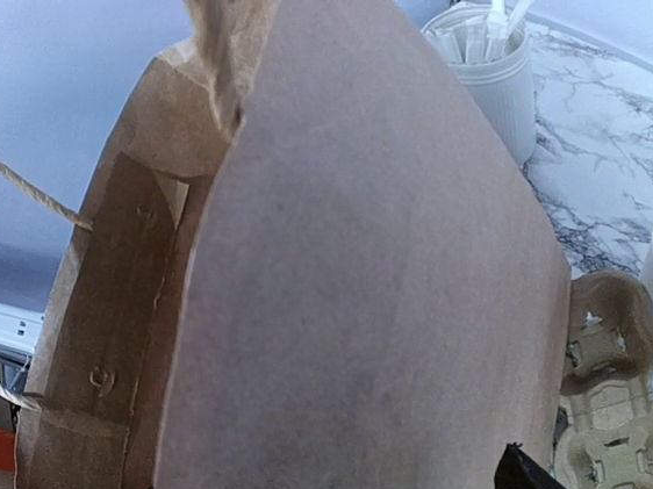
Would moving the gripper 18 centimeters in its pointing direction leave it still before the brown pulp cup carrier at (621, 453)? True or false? False.
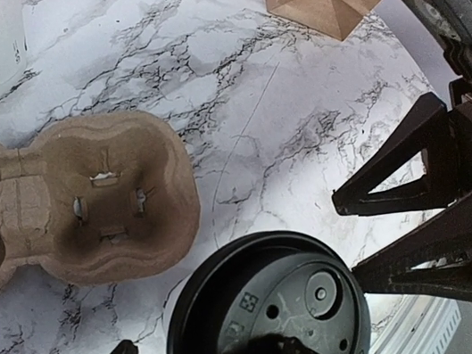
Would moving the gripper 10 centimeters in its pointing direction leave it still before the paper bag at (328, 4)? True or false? True.
